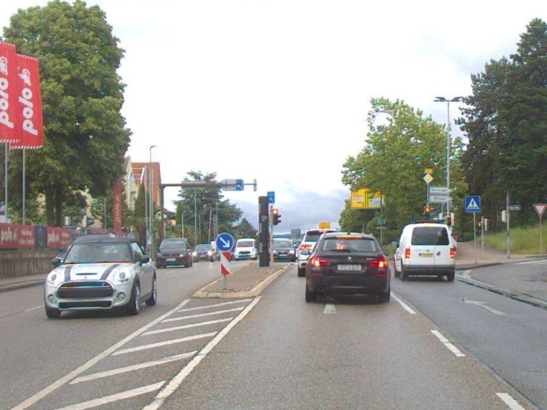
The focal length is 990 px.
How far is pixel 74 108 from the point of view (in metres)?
68.6

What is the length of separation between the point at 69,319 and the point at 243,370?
8.74 m

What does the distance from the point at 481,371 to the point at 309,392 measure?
7.47 ft

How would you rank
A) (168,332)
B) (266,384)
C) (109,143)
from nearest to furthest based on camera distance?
(266,384) → (168,332) → (109,143)

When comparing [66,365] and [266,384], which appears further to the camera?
[66,365]

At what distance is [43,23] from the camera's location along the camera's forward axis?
2777 inches

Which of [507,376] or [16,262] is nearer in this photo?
[507,376]

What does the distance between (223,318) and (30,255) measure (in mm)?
26950

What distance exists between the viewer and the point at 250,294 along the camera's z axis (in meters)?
23.0

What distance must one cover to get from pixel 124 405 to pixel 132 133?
207 feet

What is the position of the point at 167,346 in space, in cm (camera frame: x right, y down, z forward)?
(-141, 182, 1333)

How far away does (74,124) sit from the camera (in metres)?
68.8

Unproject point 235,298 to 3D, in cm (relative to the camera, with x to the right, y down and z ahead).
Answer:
(-86, 206, 2277)

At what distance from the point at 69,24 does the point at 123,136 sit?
849 cm

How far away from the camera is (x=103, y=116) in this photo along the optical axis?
69.2 metres

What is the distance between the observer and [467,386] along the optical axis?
31.6ft

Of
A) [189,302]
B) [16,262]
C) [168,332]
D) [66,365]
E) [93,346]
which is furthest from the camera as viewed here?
[16,262]

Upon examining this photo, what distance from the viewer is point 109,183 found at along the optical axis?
250 ft

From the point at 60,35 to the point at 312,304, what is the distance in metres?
53.4

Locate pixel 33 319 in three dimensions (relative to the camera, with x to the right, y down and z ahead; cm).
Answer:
(-459, 211, 1934)

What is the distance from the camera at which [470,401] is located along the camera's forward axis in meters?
8.86

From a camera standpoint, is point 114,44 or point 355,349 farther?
point 114,44

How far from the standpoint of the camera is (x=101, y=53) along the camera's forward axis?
72948 millimetres
